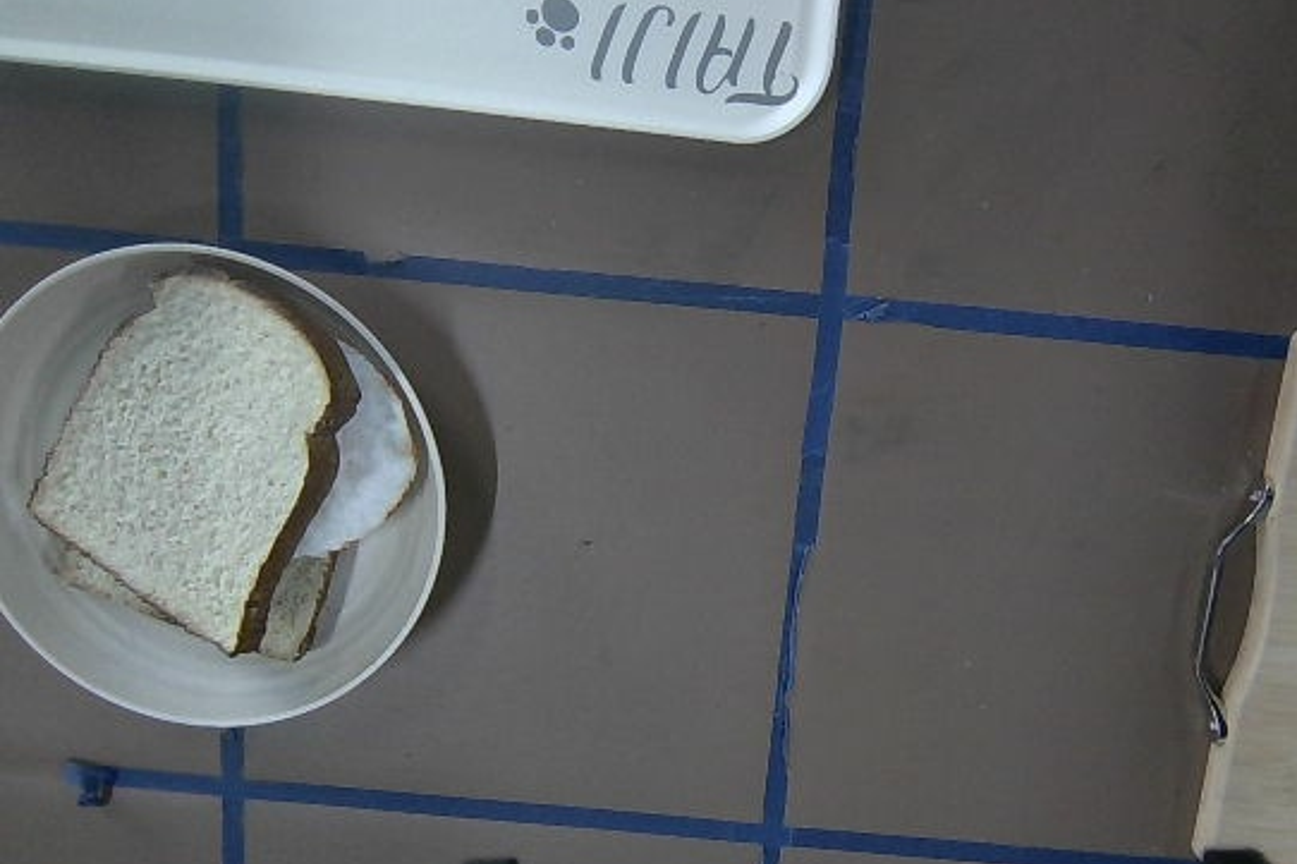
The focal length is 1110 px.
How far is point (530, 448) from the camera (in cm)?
46.4
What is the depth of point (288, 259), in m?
0.450
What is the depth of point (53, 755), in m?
0.496
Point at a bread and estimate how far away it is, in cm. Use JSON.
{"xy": [187, 477], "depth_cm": 42.6}
